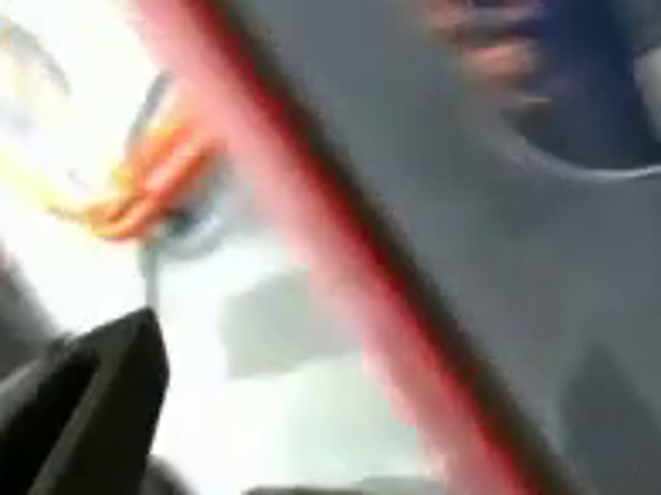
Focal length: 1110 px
(1) Could you estimate how far point <299, 127> is from the camera in cm?
Solution: Around 26.8 cm
(2) Could you estimate how far point <594, 293> is from the camera in cm?
Solution: Around 23.5 cm
(3) Could you estimate how far point <645, 150> is from the camera in cm?
Solution: Around 22.6 cm
(4) Could you estimate how far point <367, 8> is from the camera in cm?
Solution: Around 27.9 cm
